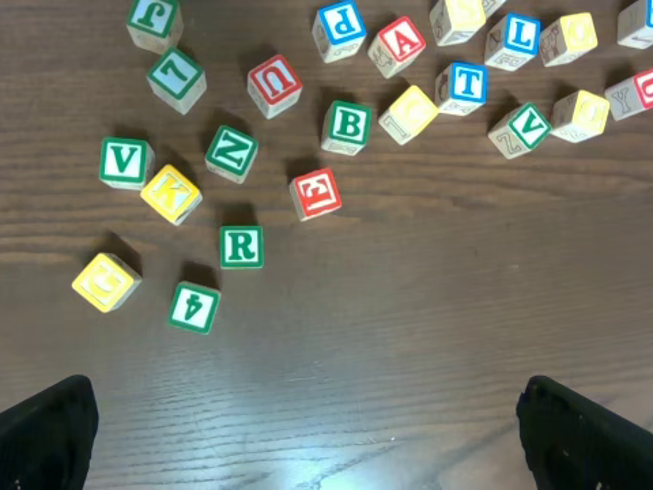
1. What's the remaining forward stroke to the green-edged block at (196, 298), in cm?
18.8 cm.
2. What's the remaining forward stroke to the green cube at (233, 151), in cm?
24.2 cm.
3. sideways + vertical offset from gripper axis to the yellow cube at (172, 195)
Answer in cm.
Left 9.2 cm / down 3.2 cm.
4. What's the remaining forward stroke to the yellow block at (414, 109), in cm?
27.9 cm.
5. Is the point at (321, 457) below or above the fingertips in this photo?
Below.
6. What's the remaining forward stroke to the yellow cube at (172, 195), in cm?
22.1 cm.
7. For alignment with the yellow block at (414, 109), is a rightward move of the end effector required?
Yes.
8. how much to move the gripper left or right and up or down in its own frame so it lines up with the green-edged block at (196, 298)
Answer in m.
Left 0.074 m / down 0.096 m.
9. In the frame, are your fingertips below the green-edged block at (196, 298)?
Yes.
